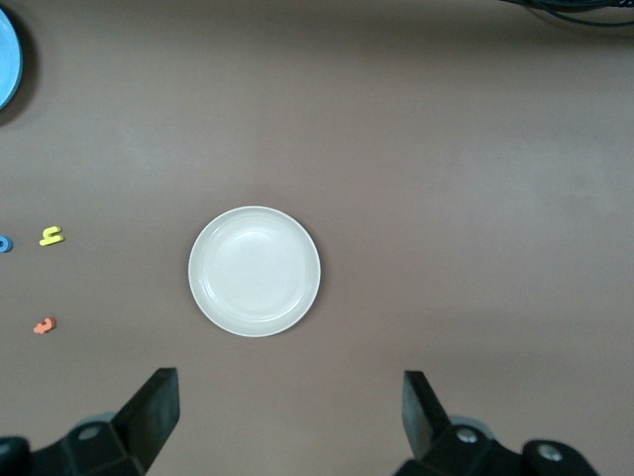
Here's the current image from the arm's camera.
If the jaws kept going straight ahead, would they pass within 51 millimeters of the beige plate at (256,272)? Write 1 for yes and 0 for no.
0

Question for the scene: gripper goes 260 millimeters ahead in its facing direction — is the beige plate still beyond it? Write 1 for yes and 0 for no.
1

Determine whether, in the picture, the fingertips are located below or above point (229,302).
below

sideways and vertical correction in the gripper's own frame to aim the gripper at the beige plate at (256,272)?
84 millimeters left, 42 millimeters down

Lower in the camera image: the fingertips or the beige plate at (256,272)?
the fingertips

